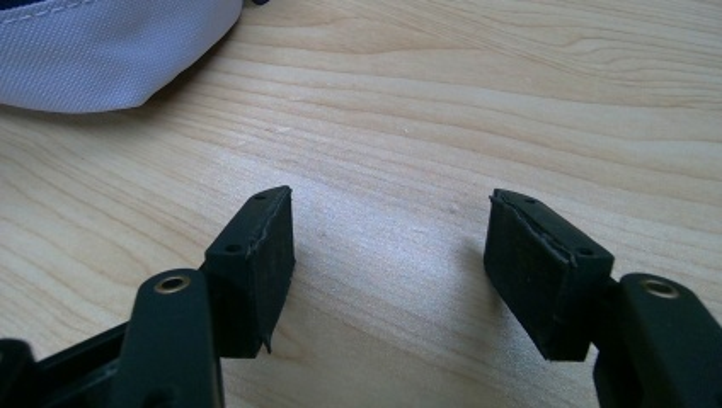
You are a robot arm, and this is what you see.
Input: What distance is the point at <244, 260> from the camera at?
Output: Approximately 6.4 cm.
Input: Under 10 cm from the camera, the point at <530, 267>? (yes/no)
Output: yes
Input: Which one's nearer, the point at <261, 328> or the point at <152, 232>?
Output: Looks like the point at <261, 328>.
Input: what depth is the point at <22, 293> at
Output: The depth is 10.2 cm.
